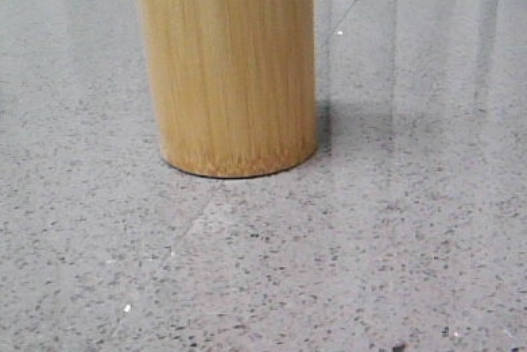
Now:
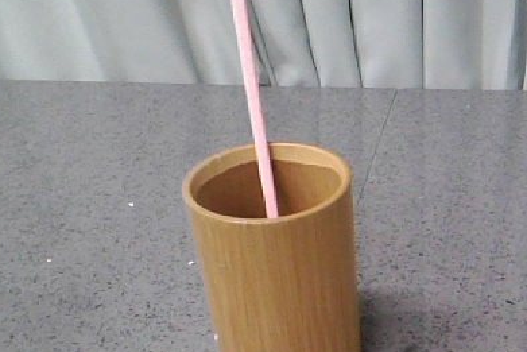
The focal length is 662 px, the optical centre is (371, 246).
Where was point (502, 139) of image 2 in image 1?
[476, 15]
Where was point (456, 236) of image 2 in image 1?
[426, 70]
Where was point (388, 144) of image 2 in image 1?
[357, 14]
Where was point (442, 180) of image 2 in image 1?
[413, 36]
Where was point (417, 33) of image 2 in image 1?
out of view
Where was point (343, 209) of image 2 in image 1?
out of view
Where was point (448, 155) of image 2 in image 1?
[420, 22]
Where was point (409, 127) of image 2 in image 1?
[379, 5]
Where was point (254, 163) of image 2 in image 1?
out of view
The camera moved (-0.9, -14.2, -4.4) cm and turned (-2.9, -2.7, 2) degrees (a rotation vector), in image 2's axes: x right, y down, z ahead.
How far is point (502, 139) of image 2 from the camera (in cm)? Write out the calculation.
Same point in image 1: (476, 15)
Lens distortion: small
Corrected for the turn = (476, 15) rotated by (2.9, 2.7, -2) degrees = (502, -30)
Disparity in y = -30 - 139 = -169 px
Pixels from centre = -30 - 246 = -276 px
Depth = (focal length * move down - pixels from centre * move ahead) / disparity = (662 * (-14.2) - (-276) * (-4.4)) / (-169) = (-9400.4 - 1214.4) / (-169) = -10614.8 / (-169) = 62.8 cm
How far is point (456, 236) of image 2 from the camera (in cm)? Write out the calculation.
Same point in image 1: (426, 70)
Lens distortion: small
Corrected for the turn = (426, 70) rotated by (2.9, 2.7, -2) degrees = (452, 30)
Disparity in y = 30 - 236 = -206 px
Pixels from centre = 30 - 246 = -216 px
Depth = (focal length * move down - pixels from centre * move ahead) / disparity = (662 * (-14.2) - (-216) * (-4.4)) / (-206) = (-9400.4 - 950.4) / (-206) = -10350.8 / (-206) = 50.2 cm
